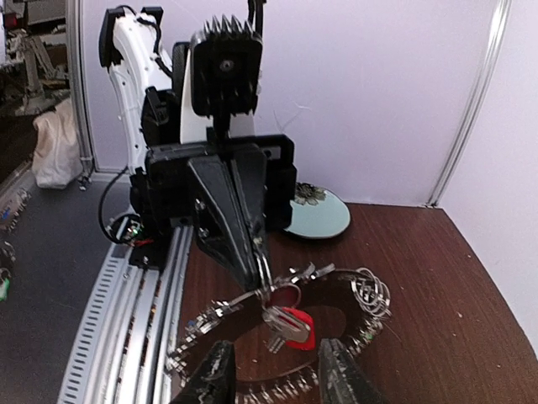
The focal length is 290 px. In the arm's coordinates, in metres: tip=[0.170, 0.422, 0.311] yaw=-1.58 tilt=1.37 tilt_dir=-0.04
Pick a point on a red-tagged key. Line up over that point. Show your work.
Red-tagged key: at (292, 321)
Where the gripper would land: below the image
Gap right in the image ≈ 0.011 m
Gap up in the image ≈ 0.025 m
Image right, in the arm's axes = (cos(yaw), sin(yaw)) = (cos(-1.58), sin(-1.58)) = (-0.009, -1.000)
Image up, in the arm's axes = (-sin(yaw), cos(yaw)) = (1.000, -0.009)
Move = gap right · image right + gap up · image up = 0.011 · (-0.009, -1.000) + 0.025 · (1.000, -0.009) = (0.025, -0.011) m
Target = tip + move = (0.170, 0.422) + (0.025, -0.011) = (0.195, 0.411) m
Distance to move = √(0.025² + (-0.011)²) = 0.027 m
Already lined up (within 0.02 m)? 0.027 ≥ 0.02, so no
